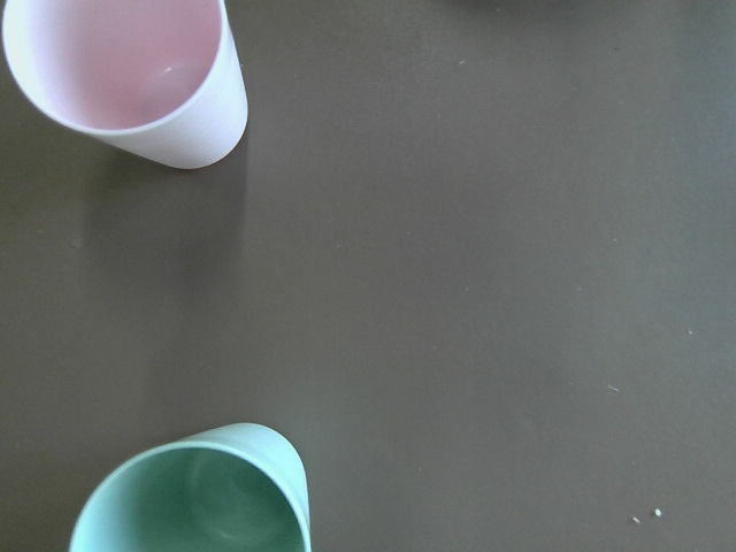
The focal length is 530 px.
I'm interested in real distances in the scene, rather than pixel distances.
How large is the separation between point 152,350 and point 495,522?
0.593 feet

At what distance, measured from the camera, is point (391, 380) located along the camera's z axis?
25.3 centimetres

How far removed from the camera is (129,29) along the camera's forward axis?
23.0 cm

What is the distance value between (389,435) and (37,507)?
0.550 ft

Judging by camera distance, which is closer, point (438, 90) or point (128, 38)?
point (128, 38)

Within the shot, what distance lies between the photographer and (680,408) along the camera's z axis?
25.3 centimetres

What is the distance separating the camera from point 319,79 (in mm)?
264

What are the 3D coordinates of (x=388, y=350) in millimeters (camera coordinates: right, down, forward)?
(9, 36, 254)

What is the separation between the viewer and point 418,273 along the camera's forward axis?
0.257 m

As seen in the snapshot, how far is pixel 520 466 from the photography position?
0.251 metres

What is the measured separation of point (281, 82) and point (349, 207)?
2.81 inches

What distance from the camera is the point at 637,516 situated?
0.249 metres

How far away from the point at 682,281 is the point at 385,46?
0.608 ft

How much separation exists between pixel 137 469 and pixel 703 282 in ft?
0.868

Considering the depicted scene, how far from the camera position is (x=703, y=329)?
25.6 centimetres

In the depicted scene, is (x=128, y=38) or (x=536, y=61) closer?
(x=128, y=38)

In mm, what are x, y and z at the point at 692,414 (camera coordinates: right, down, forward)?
(154, 67, 253)

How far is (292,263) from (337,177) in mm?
47

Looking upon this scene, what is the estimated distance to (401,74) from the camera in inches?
10.40

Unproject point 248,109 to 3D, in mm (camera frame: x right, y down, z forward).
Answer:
(-59, -81, 262)
